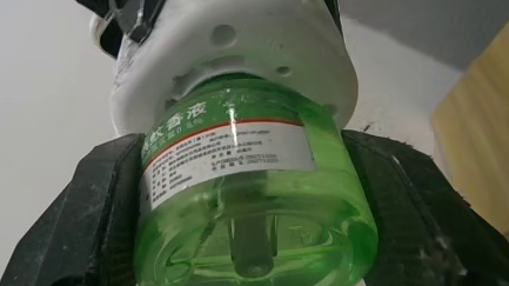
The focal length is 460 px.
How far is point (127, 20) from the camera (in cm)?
10.6
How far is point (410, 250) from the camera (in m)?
0.067
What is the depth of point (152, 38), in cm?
9.8
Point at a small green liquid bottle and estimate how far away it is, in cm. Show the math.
Position in the image: (259, 231)
Edge pixels: (141, 199), (364, 199)
Size in the image = 364 − 141 = 223 px
Actual size ≈ 3.6 cm
Depth = focal length × actual size / size in the image = 460 × 3.6 / 223 = 7.4 cm
